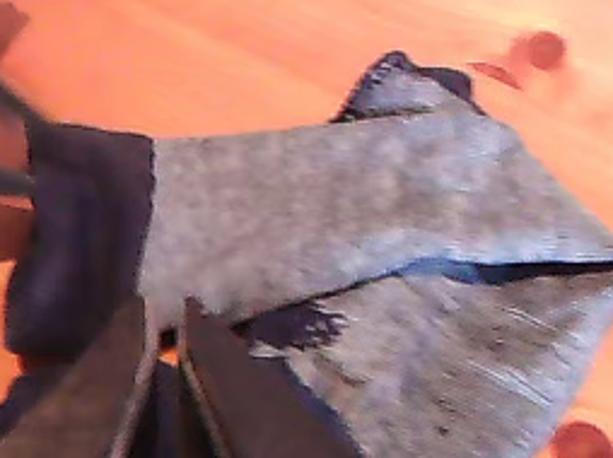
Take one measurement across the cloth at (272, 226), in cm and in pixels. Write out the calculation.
Actual size ≈ 15.1 cm
Opposite edges: (31, 134), (594, 350)
Size in pixels = √((594 - 31)² + (350 - 134)²) = 603 px
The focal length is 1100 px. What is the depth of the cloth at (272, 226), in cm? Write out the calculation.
Distance from the camera = focal length · actual size / size in pixels = 1100 · 15.1 / 603 = 27.5 cm
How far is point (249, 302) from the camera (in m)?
0.282
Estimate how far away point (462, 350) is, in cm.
26.5
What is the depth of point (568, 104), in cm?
32.0
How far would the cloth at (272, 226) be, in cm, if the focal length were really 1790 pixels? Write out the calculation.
Distance from the camera = focal length · actual size / size in pixels = 1790 · 15.1 / 603 = 44.8 cm
